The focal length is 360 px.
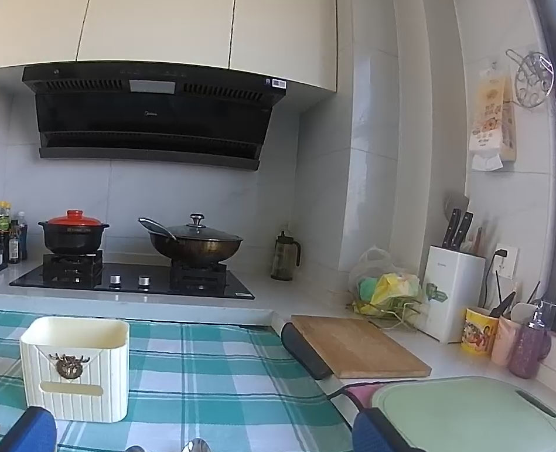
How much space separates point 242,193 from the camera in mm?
1537

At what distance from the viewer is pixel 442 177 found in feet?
3.41

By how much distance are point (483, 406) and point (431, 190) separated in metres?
0.67

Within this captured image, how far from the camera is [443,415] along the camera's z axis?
0.47 meters

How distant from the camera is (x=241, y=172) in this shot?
1.53 metres

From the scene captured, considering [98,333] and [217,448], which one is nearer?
[217,448]

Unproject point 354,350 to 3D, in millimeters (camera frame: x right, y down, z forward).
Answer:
(162, 242, 686)

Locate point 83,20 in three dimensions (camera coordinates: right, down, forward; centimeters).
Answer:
(-58.8, -73.9, 95.1)

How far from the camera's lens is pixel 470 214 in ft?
2.96

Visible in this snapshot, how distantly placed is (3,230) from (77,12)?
874 millimetres

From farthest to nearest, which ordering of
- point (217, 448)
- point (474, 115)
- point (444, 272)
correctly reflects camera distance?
point (474, 115)
point (444, 272)
point (217, 448)

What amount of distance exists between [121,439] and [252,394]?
0.864 ft

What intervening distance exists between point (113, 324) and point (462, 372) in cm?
73.1

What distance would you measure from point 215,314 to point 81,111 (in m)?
0.90

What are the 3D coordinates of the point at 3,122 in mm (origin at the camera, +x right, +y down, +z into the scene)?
(-1082, -502, 1137)

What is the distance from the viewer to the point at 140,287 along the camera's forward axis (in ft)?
3.29

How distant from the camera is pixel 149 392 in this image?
54.2cm

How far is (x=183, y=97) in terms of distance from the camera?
1.25m

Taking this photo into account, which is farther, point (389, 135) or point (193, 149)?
point (193, 149)

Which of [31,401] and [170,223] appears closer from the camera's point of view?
[31,401]

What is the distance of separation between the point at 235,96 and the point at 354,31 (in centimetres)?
49.7

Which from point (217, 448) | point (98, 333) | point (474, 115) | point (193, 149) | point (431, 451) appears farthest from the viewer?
point (193, 149)

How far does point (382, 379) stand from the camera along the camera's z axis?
23.19 inches
